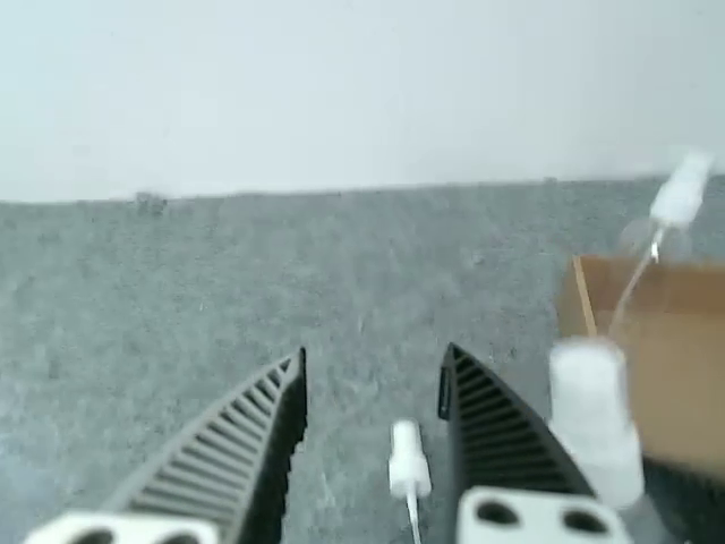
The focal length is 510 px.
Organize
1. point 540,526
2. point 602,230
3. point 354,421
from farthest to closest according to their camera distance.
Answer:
point 602,230, point 354,421, point 540,526

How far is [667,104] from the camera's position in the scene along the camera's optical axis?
0.508m

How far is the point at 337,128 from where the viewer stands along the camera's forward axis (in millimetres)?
531

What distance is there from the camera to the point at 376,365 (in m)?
0.359

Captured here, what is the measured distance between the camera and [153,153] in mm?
545

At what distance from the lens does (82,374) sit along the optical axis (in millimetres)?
354

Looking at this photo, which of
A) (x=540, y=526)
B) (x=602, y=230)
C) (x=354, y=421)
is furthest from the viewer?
(x=602, y=230)

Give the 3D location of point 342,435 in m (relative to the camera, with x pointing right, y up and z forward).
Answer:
(-0.012, -0.099, 0.318)

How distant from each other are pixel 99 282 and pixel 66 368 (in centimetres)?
8.8

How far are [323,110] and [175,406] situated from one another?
319 mm

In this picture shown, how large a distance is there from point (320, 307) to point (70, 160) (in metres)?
0.339

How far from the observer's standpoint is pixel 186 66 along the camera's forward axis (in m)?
0.475

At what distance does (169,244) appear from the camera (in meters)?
0.462

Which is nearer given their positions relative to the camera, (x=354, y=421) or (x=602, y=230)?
(x=354, y=421)

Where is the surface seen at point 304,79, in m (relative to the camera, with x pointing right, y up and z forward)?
(-0.055, 0.188, 0.490)

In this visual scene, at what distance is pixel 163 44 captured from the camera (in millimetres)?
458

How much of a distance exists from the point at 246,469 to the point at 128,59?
48.4cm

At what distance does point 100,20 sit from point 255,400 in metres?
0.461

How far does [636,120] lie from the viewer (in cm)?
52.1

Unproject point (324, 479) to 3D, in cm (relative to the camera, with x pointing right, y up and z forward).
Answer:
(-2.1, -11.8, 29.8)

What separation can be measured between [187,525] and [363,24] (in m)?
0.458

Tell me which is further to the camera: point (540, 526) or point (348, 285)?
point (348, 285)
